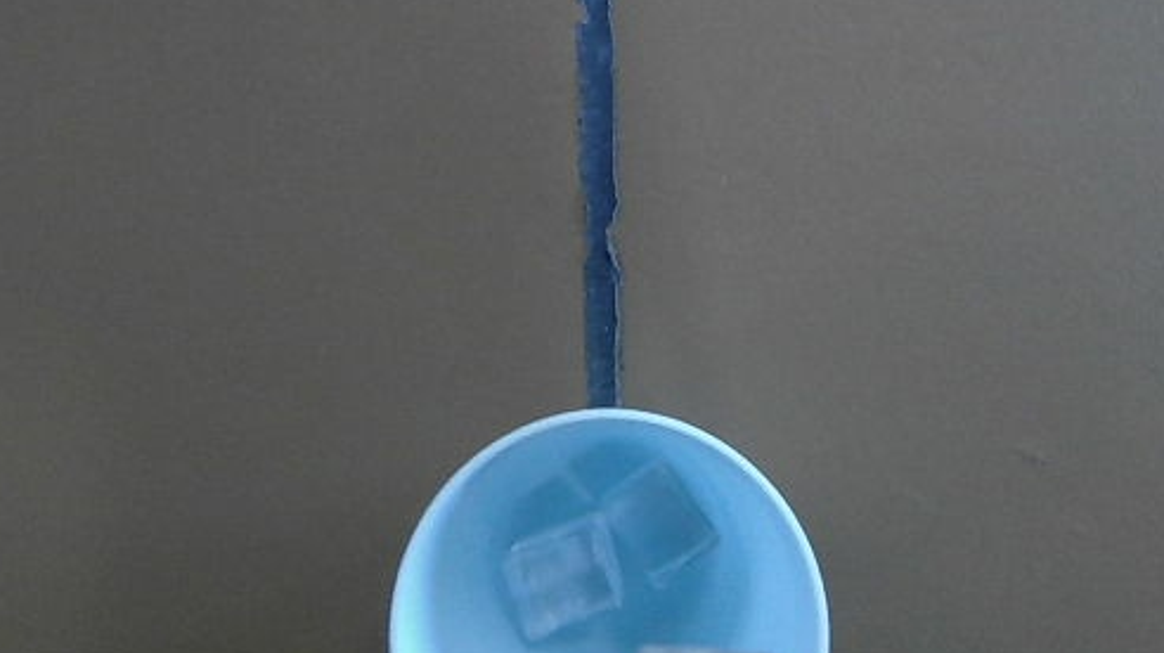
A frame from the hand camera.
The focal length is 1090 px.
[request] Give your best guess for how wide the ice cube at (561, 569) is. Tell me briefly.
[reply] Best guess: 26 mm.
